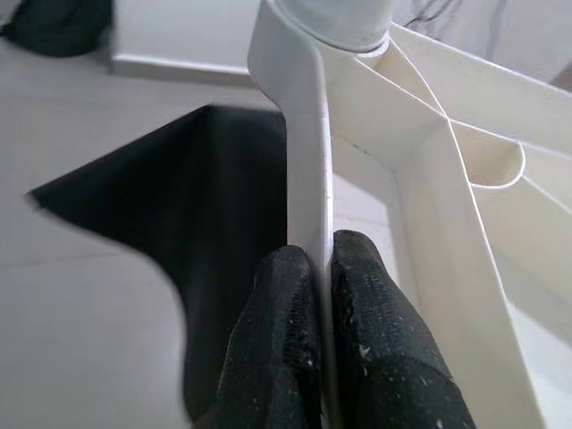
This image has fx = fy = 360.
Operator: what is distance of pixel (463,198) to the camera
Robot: Approximately 5.7 inches
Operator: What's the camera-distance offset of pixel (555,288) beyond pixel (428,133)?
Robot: Approximately 1.3 inches
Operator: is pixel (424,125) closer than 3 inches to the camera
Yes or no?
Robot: No
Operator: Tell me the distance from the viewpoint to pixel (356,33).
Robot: Approximately 5.4 inches
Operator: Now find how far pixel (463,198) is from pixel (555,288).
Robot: Approximately 4.3 inches
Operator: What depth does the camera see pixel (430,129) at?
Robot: Approximately 6.6 inches
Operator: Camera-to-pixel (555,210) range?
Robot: Approximately 7.4 inches
